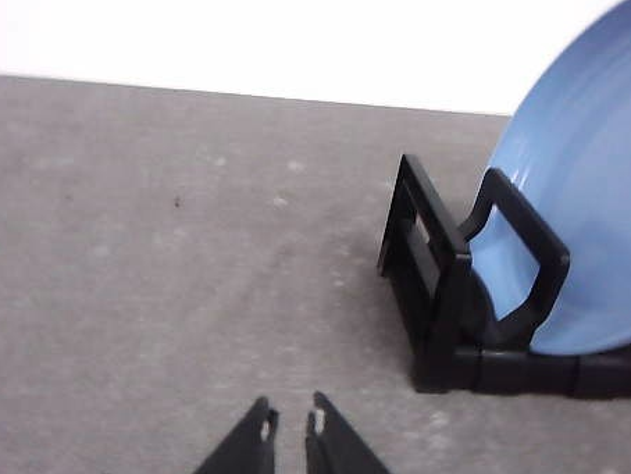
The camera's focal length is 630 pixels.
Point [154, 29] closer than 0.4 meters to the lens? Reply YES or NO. NO.
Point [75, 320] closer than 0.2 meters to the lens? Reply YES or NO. NO.
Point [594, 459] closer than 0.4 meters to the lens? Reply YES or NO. YES.
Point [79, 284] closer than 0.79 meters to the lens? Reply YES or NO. YES.
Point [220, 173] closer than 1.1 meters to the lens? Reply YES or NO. YES.
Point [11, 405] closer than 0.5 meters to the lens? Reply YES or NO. YES.
